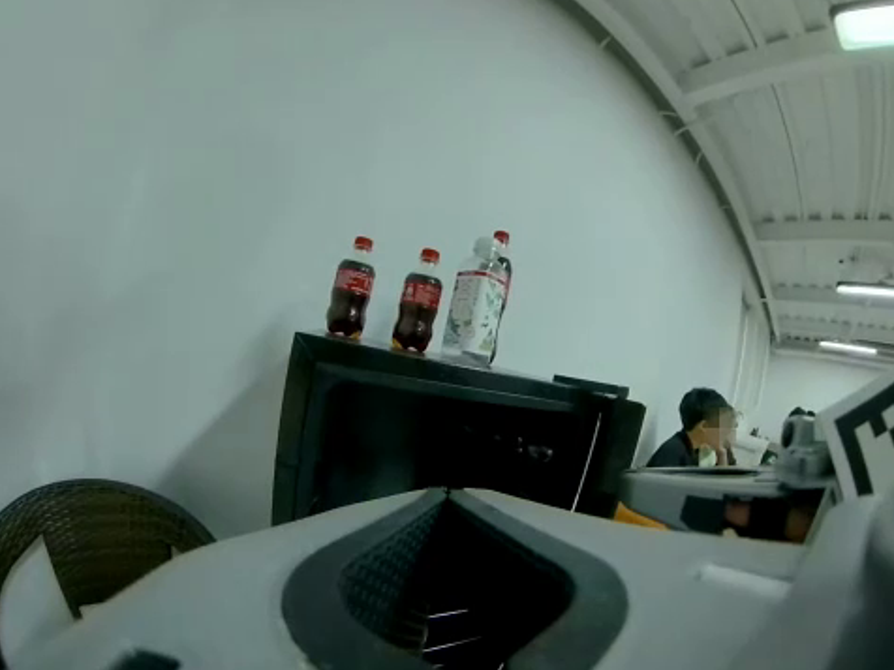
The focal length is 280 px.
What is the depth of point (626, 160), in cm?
100.9
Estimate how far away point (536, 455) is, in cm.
37.9
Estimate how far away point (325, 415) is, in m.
0.231
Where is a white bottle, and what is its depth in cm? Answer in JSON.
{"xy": [479, 286], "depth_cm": 36.8}
